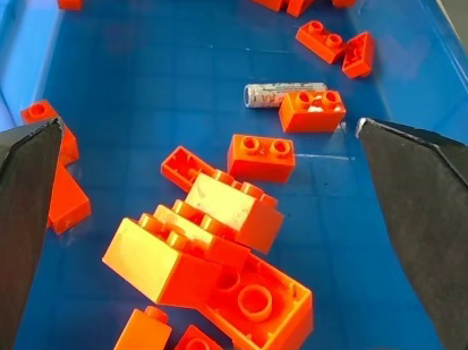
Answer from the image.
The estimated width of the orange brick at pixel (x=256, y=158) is 1 inch.
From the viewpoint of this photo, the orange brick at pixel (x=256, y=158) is 9 inches away.
